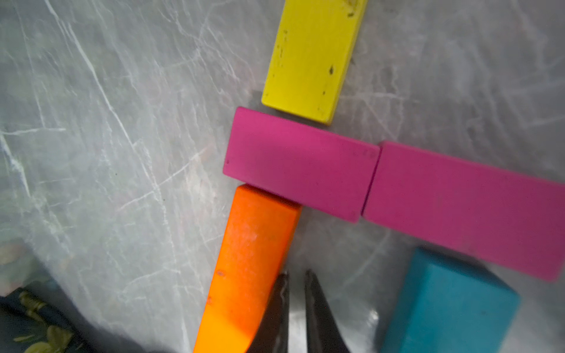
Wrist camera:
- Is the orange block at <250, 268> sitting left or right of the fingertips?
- With the gripper as reference, the orange block at <250, 268> sits to the left.
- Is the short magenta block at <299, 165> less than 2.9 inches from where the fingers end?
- Yep.
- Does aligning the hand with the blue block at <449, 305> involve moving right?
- Yep.
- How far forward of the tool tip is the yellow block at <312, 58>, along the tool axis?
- The axial distance from the jaws to the yellow block at <312, 58> is 2 centimeters.
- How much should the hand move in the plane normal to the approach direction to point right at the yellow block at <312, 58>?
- The sideways and vertical offset from the gripper's axis to the yellow block at <312, 58> is 1 centimeter right and 9 centimeters up.
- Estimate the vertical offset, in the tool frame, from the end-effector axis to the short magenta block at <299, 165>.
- For the arm to point straight at the short magenta block at <299, 165>, its up/down shift in gripper coordinates is 6 centimeters up.
